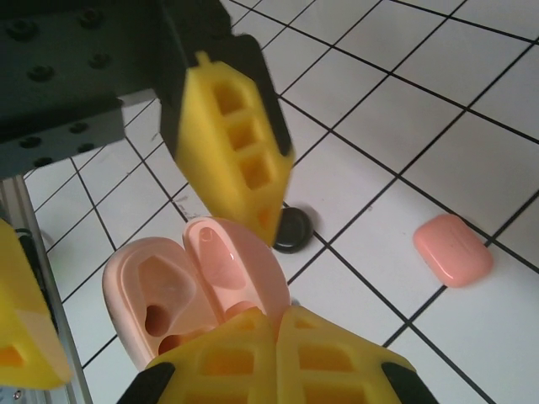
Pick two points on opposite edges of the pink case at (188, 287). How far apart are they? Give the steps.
Physical size ≈ 4.4 cm
Opposite edges: (109, 311), (277, 262)
Size in pixels = sqrt((277 - 109)^2 + (311 - 262)^2) = 175 px
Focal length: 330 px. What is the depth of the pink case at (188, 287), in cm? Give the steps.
Depth = focal length * physical size / size in pixels = 330 * 4.4 / 175 = 8.3 cm
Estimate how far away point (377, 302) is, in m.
0.293
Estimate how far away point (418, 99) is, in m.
0.364
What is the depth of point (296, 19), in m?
0.505
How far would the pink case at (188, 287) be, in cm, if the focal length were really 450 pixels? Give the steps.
Depth = focal length * physical size / size in pixels = 450 * 4.4 / 175 = 11.3 cm
